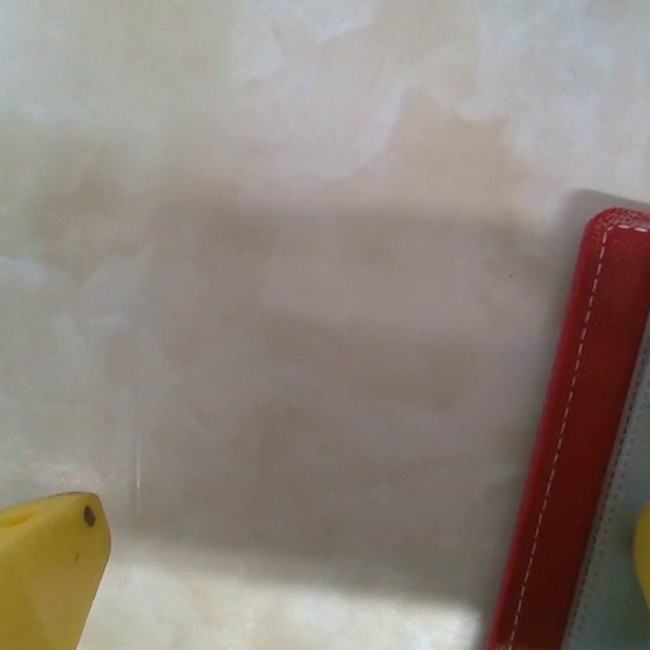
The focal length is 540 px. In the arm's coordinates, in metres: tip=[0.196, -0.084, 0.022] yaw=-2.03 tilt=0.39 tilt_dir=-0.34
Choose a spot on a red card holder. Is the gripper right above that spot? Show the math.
Red card holder: pixel (623, 247)
Spot straight below the gripper: (374, 493)
Gap right in the image ≈ 0.046 m
Gap up in the image ≈ 0.049 m
Image right, in the arm's axes = (cos(yaw), sin(yaw)) = (cos(-2.03), sin(-2.03)) = (-0.443, -0.896)
Image up, in the arm's axes = (-sin(yaw), cos(yaw)) = (0.896, -0.443)
Move = gap right × image right + gap up × image up = 0.046 × (-0.443, -0.896) + 0.049 × (0.896, -0.443) = (0.024, -0.063) m
Goal = tip + move = (0.196, -0.084) + (0.024, -0.063) = (0.220, -0.147) m
Length of the move = √(0.024² + (-0.063)²) = 0.067 m
Lined up (within 0.02 m)? 0.067 ≥ 0.02, so no
